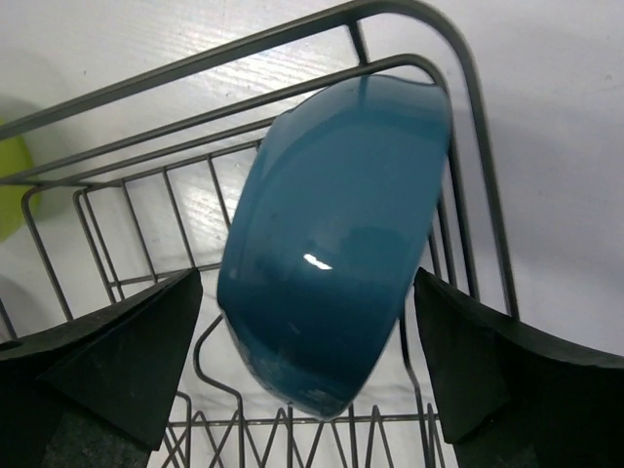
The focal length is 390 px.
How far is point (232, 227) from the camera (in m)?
0.101
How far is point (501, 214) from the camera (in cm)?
19.7
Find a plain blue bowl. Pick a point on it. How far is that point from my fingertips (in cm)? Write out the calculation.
Where the fingertips would meet: pixel (306, 279), depth ≈ 14.9 cm
Plain blue bowl: pixel (331, 244), depth ≈ 8.6 cm
Forward = object depth - fingertip depth = 8.6 - 14.9 = -6.3 cm
Right of the fingertips ≈ 0.8 cm
Down from the fingertips ≈ -1.6 cm
Total distance = √(forward² + right² + down²) = √((-6.3)² + 0.8² + (-1.6)²) = 6.5 cm
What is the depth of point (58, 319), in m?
0.304
